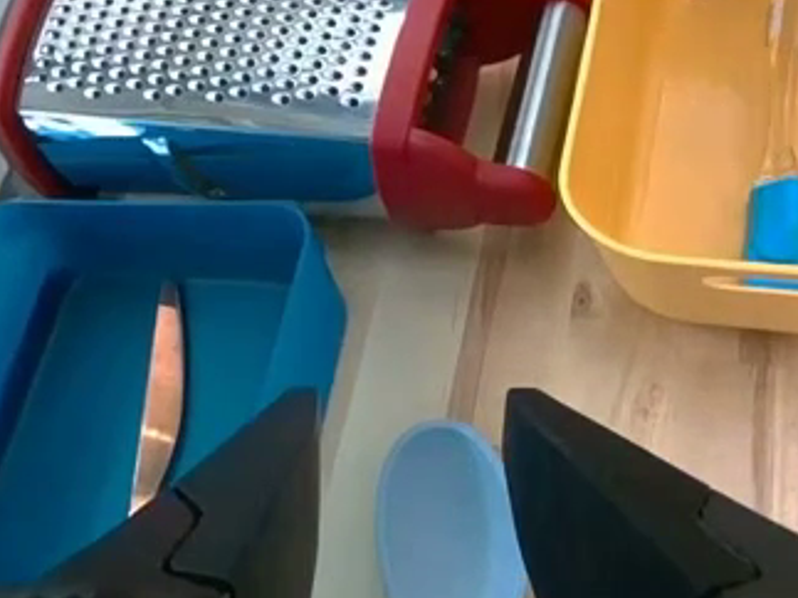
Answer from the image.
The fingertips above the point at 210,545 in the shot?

yep

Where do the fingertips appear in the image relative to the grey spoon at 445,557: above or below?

above

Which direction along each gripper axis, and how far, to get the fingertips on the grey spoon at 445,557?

right: 29 millimetres, then down: 143 millimetres, then forward: 149 millimetres

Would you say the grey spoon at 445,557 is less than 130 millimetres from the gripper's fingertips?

nope

